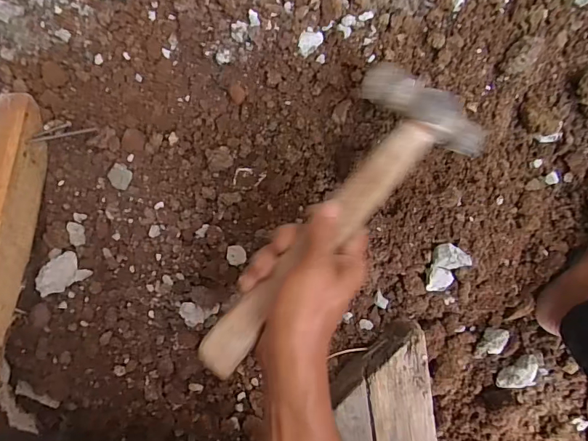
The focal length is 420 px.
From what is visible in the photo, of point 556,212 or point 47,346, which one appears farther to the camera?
point 556,212

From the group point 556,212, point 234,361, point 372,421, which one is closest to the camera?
point 234,361

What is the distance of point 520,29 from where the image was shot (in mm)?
460

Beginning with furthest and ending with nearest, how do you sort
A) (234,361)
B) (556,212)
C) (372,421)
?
(556,212), (372,421), (234,361)

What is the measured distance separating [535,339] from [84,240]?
580mm

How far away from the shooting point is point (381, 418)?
453mm

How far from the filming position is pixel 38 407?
18.60 inches

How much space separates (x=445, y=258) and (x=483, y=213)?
67 mm

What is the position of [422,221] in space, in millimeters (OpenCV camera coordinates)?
(139, 2, 457)

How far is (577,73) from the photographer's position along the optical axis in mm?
478

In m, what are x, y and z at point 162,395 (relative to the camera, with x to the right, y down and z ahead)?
(-0.145, 0.193, 0.461)

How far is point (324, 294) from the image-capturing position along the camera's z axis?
0.973 feet

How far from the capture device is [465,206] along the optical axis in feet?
1.50

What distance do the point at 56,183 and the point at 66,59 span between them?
0.455 ft

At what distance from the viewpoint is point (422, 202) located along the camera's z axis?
457mm

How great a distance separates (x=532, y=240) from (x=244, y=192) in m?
0.35

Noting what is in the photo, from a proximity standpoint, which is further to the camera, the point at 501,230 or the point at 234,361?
the point at 501,230

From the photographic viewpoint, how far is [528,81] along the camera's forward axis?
18.32 inches

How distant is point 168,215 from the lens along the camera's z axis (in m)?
0.47

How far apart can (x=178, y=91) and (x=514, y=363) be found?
538 mm

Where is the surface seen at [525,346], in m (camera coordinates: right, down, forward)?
(0.311, 0.170, 0.560)

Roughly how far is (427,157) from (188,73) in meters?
0.28

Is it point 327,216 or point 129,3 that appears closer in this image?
point 327,216
